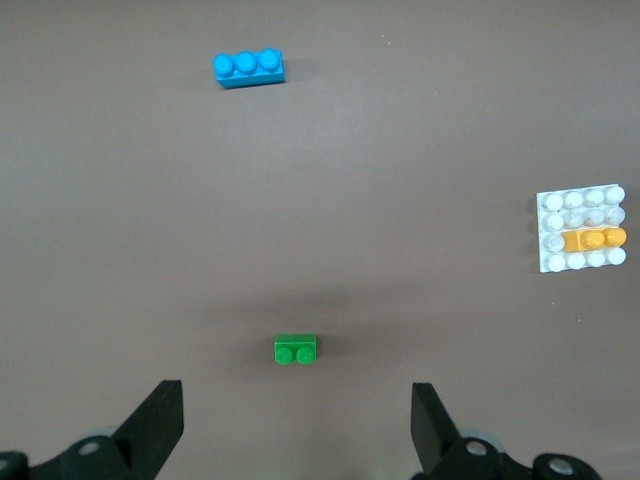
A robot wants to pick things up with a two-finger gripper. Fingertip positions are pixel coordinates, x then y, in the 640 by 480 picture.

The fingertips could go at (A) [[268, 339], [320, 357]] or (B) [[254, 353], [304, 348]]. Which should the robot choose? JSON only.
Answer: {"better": "A", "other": "finger_hits_object"}

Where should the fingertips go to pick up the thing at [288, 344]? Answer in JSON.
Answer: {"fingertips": [[290, 323], [301, 369]]}

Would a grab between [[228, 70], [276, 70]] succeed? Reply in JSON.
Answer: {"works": false, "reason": "too_narrow"}

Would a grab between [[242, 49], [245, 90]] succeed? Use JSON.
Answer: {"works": true}

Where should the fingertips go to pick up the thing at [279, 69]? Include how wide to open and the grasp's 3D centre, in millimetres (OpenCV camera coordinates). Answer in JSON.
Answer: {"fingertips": [[250, 43], [253, 96]], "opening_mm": 73, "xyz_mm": [-102, -249, 551]}

